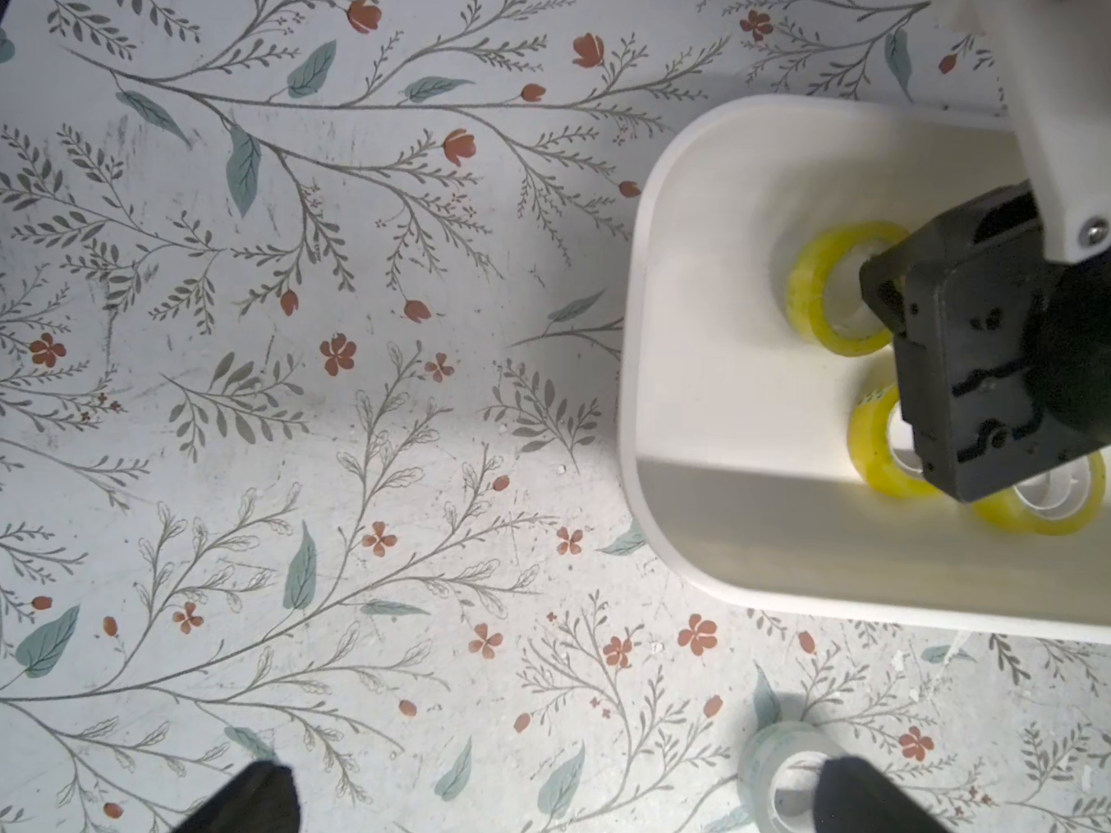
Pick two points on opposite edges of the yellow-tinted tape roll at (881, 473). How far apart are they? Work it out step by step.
Physical size ≈ 4.4 cm
Edge pixels: (864, 398), (903, 498)
Size in pixels = sqrt((903 - 864)^2 + (498 - 398)^2) = 107 px
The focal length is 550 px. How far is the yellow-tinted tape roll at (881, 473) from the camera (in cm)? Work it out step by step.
Distance from the camera = focal length * physical size / size in pixels = 550 * 4.4 / 107 = 22.6 cm
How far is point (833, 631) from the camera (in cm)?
24.7
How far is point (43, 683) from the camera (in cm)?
23.8
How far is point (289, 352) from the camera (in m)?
0.25
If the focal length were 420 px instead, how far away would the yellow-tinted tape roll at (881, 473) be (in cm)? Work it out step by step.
Distance from the camera = focal length * physical size / size in pixels = 420 * 4.4 / 107 = 17.3 cm
